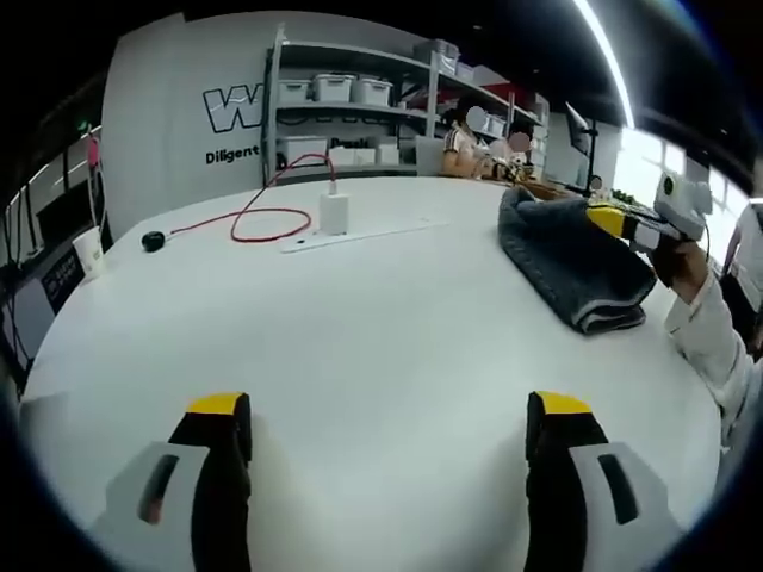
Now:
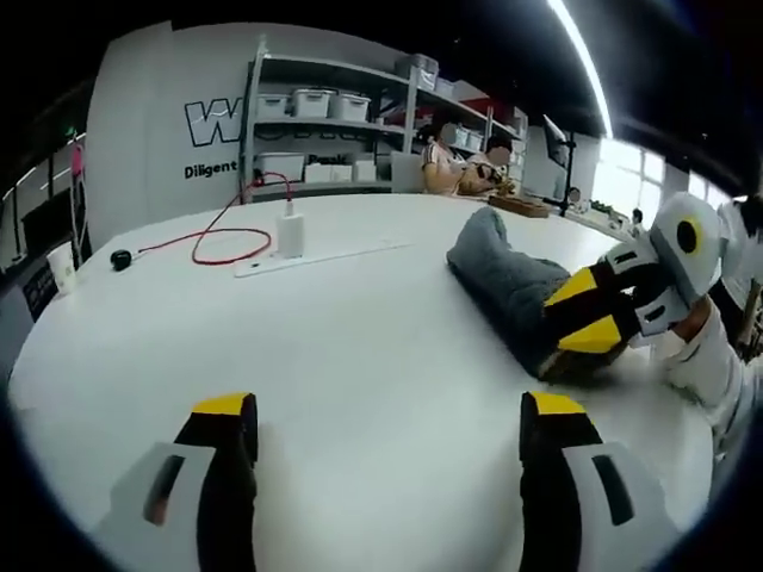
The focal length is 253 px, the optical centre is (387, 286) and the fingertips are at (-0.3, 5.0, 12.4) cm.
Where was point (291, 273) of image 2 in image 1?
[340, 249]
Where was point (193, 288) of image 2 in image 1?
[234, 266]
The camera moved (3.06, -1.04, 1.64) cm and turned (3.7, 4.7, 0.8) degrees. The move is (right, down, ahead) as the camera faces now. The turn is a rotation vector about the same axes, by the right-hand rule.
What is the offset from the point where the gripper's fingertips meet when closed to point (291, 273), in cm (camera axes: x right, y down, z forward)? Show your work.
In image 1: (340, 249)
Lens distortion: too large to triangulate
Depth: about 29.3 cm
Right of the camera: about -11.7 cm
Down from the camera: about -1.6 cm
Offset = (right, down, depth) - fingertips = (-11.7, -1.6, 29.3) - (-0.3, 5.0, 12.4) = (-11.4, -6.6, 16.9) cm
Between the fingers? no
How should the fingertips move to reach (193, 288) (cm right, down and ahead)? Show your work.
In image 1: (234, 266)
Lens distortion: too large to triangulate
Depth: about 23.6 cm
Right of the camera: about -23.0 cm
Down from the camera: about 0.3 cm
Offset = (right, down, depth) - fingertips = (-23.0, 0.3, 23.6) - (-0.3, 5.0, 12.4) = (-22.7, -4.7, 11.2) cm
Between the fingers? no
